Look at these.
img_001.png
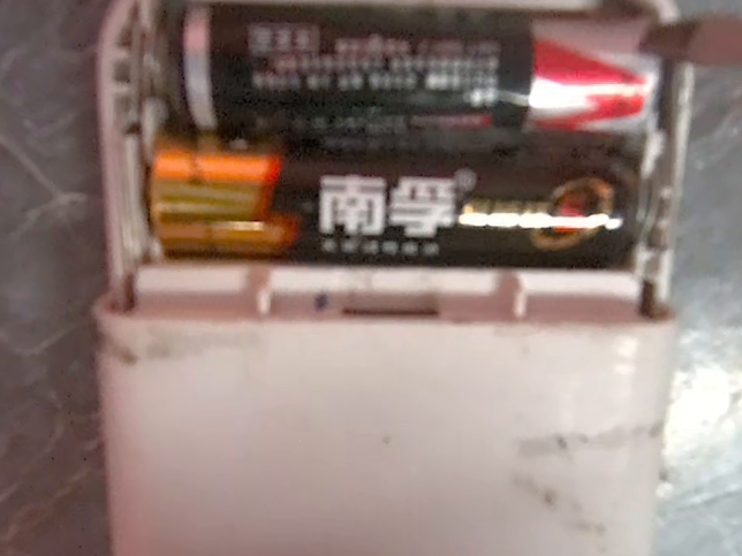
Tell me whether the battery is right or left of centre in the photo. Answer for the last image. right
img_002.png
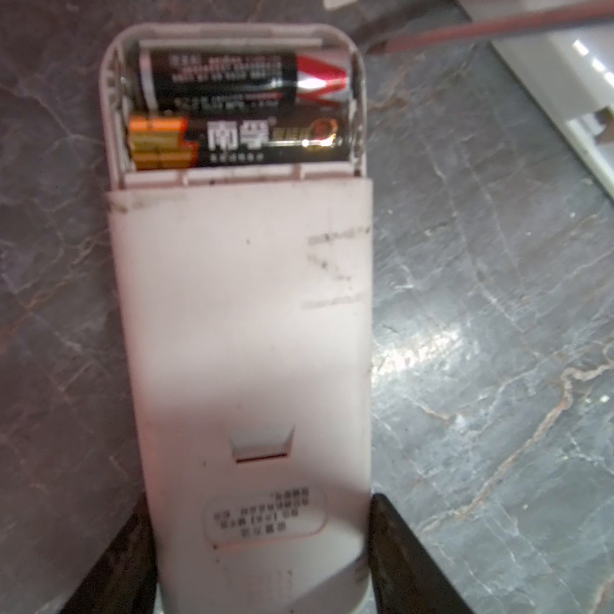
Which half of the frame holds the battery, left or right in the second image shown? left
